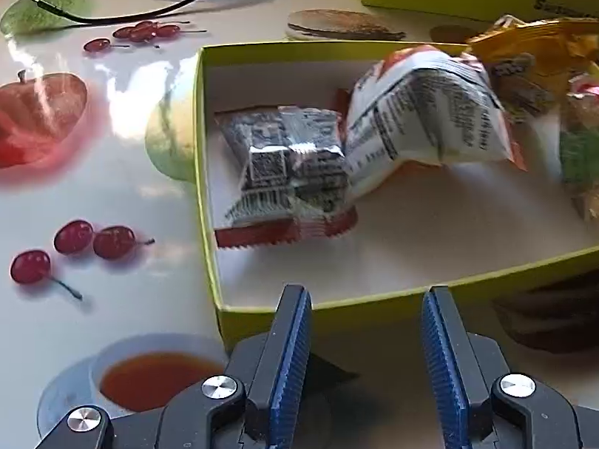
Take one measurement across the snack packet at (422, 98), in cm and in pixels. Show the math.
Physical size ≈ 5.3 cm
Edges: (413, 48), (434, 164)
Size in pixels = √((434 - 413)² + (164 - 48)²) = 118 px
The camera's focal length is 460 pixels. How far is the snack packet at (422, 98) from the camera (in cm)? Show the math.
Distance from the camera = focal length × physical size / size in pixels = 460 × 5.3 / 118 = 20.7 cm
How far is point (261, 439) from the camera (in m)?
0.071
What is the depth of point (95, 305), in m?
0.155
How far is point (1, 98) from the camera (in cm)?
21.3
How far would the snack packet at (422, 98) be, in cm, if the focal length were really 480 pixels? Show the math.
Distance from the camera = focal length × physical size / size in pixels = 480 × 5.3 / 118 = 21.6 cm
